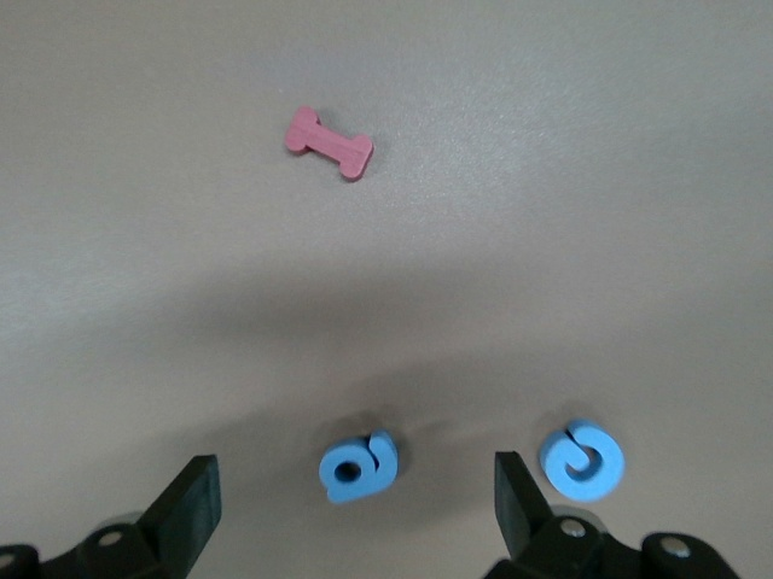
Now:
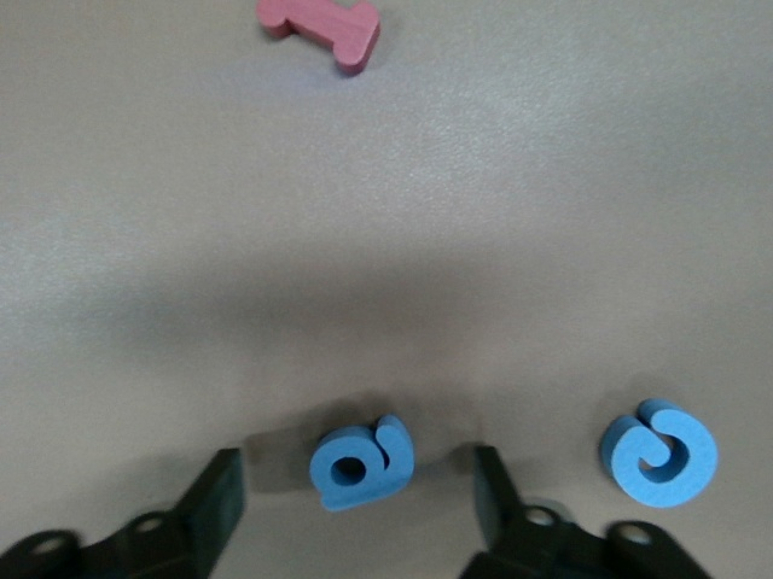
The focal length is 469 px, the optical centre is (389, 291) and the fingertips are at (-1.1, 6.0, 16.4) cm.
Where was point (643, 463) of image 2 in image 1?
[568, 467]
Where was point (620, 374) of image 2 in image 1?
[553, 399]
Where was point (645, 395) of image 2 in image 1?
[572, 415]
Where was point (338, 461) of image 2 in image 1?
[340, 464]
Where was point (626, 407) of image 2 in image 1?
[557, 424]
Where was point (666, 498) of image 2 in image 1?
[586, 493]
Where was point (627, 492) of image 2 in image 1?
[557, 489]
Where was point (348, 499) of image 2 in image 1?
[348, 494]
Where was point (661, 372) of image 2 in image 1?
[584, 398]
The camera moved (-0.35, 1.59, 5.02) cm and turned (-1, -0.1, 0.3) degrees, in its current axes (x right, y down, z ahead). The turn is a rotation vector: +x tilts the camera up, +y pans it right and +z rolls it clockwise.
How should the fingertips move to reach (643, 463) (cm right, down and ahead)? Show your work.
Match in image 1: (568, 467)
Lens distortion: small
Without the rotation = (568, 467) rotated by (1, 0.1, -0.3) degrees = (569, 457)
Disparity in x = 569 - 643 = -74 px
Pixels from centre = 569 - 389 = 180 px
Depth = (focal length * move right - pixels from centre * move ahead) / disparity = (469 * (-0.35) - 180 * 5.02) / (-74) = (-164.15 - 903.6) / (-74) = -1067.75 / (-74) = 14.4 cm
Right of the camera = (x - centre x) * depth / focal length = (643 - 389) * 14.4 / 469 = 7.8 cm
Down from the camera = (y - centre y) * depth / focal length = (463 - 291) * 14.4 / 469 = 5.3 cm
From the fingertips = (right, down, depth) - fingertips = (7.8, 5.3, 14.4) - (-1.1, 6.0, 16.4) = (8.9, -0.7, -2.0) cm
Would closing now pinch that exact spot? no
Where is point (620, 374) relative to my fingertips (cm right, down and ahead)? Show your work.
Match in image 1: (553, 399)
Lens distortion: small
Without the rotation = (553, 399) rotated by (1, 0.1, -0.3) degrees = (554, 390)
Disparity in x = 554 - 620 = -66 px
Pixels from centre = 554 - 389 = 165 px
Depth = (focal length * move right - pixels from centre * move ahead) / disparity = (469 * (-0.35) - 165 * 5.02) / (-66) = (-164.15 - 828.3) / (-66) = -992.45 / (-66) = 15.0 cm
Right of the camera = (x - centre x) * depth / focal length = (620 - 389) * 15.0 / 469 = 7.4 cm
Down from the camera = (y - centre y) * depth / focal length = (374 - 291) * 15.0 / 469 = 2.7 cm
From the fingertips = (right, down, depth) - fingertips = (7.4, 2.7, 15.0) - (-1.1, 6.0, 16.4) = (8.5, -3.3, -1.4) cm
Would closing now pinch that exact spot? no
